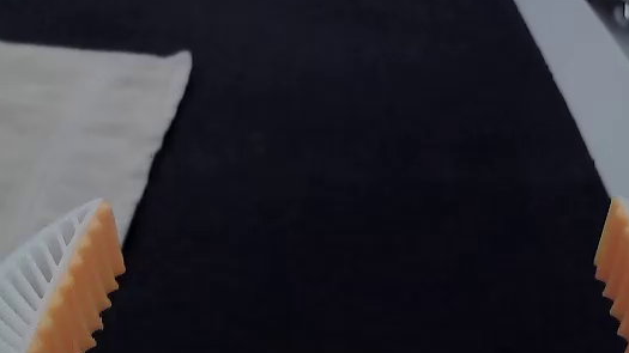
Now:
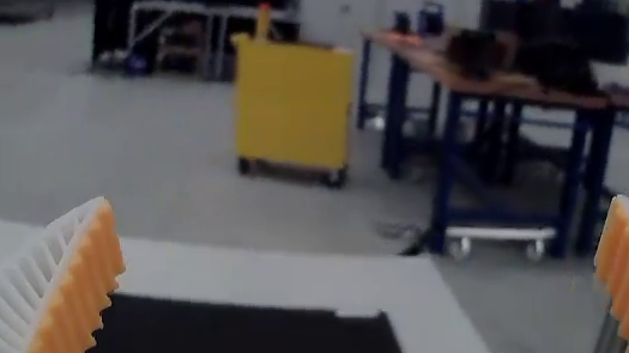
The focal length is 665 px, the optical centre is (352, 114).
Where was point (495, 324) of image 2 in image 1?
hidden
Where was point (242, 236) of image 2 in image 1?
out of view
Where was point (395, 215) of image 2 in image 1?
out of view
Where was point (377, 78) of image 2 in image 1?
out of view
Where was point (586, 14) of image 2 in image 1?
out of view
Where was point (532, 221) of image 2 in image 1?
out of view
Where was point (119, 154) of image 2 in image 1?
out of view
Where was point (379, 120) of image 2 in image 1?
out of view
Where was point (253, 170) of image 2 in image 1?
out of view
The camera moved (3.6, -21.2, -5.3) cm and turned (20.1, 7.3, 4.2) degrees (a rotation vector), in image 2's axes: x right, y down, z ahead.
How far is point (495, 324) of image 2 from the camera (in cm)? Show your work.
Match in image 1: hidden, so can't triangulate
Estimated depth: about 249.4 cm
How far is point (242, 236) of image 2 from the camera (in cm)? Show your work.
Match in image 1: out of view, so can't triangulate
Estimated depth: about 316.9 cm
